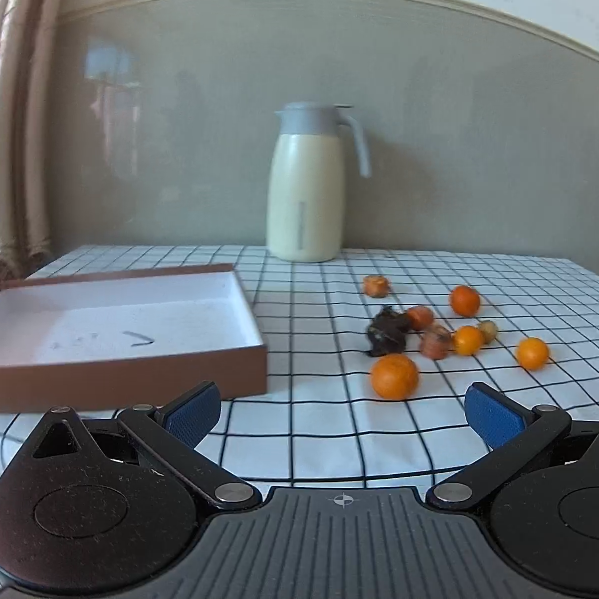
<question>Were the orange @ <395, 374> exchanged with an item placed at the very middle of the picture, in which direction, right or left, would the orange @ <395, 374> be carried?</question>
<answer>left</answer>
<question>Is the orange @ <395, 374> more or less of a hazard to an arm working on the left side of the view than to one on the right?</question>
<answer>less</answer>
